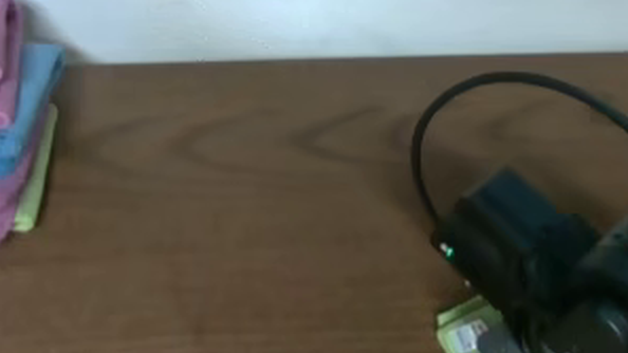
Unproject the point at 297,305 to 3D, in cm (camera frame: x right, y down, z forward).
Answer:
(-1.2, 11.0, 59.1)

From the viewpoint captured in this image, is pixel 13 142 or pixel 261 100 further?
pixel 261 100

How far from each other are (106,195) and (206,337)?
15.9 cm

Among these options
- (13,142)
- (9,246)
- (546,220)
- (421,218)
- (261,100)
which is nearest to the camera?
(546,220)

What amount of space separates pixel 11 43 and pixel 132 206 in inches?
6.34

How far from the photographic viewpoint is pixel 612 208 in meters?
0.68

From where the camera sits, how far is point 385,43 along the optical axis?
0.77 metres

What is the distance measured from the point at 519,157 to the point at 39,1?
1.584 ft

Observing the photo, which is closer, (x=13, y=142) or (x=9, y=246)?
(x=13, y=142)

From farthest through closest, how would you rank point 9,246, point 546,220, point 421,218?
point 421,218
point 9,246
point 546,220

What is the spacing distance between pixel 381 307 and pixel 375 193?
11.7cm

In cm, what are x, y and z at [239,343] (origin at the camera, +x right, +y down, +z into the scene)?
(-5.7, 13.6, 57.1)

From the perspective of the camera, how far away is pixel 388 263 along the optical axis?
2.037ft

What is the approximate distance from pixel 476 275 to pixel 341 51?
43.1 centimetres

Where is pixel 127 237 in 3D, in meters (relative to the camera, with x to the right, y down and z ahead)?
(-0.154, 0.052, 0.614)

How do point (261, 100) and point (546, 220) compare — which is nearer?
point (546, 220)

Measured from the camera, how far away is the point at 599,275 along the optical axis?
29.0 centimetres

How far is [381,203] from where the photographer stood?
0.66 m

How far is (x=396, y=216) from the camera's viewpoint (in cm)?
64.9

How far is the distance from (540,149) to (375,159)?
0.18m

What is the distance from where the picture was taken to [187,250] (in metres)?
0.61

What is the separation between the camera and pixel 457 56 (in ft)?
2.55

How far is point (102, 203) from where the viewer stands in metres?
0.63
